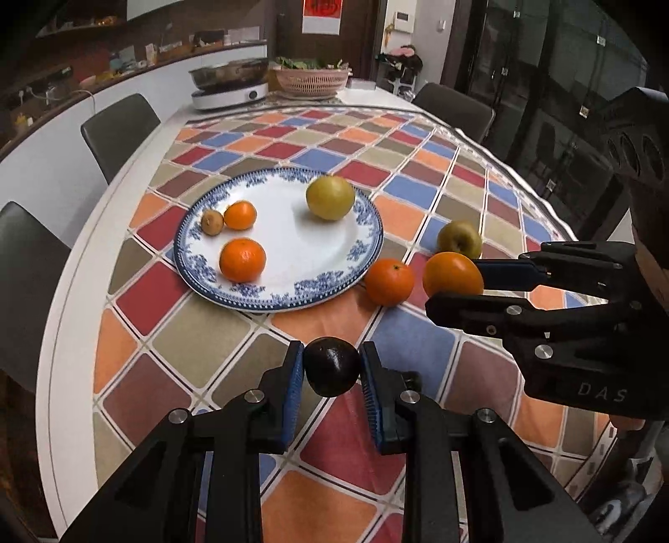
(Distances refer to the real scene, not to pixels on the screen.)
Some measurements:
Operator: need distance the point at (201, 352) to the point at (504, 280)
Robot: Somewhere around 0.215 m.
Operator: For the point at (493, 162) and the point at (201, 352), whose distance to the camera is larger?
Robot: The point at (493, 162) sits farther back.
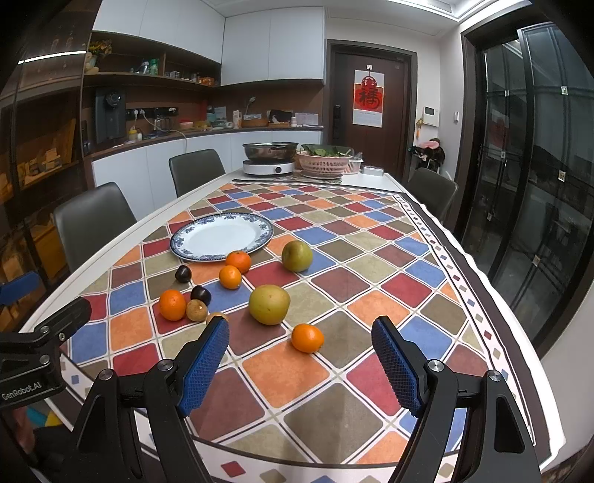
Operator: need distance the point at (365, 379) to the point at (379, 231)
Robot: Somewhere around 0.376 m.
Operator: For the point at (467, 181) and the point at (365, 379), whose distance to the camera is larger?
Robot: The point at (467, 181) sits farther back.
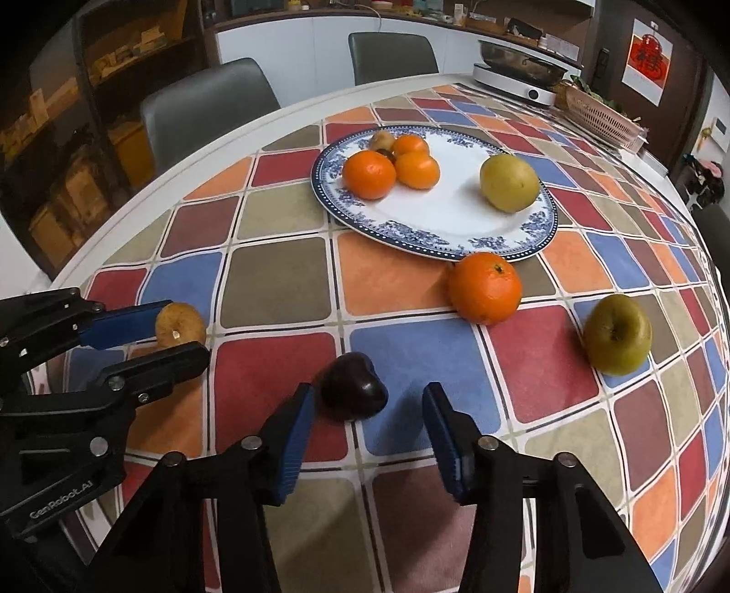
Operator: need distance the point at (386, 501) to the point at (479, 227)
Robot: Somewhere around 0.185 m.
Operator: For the point at (542, 483) and the point at (238, 239), whose distance to the camera is larger?
Robot: The point at (238, 239) sits farther back.
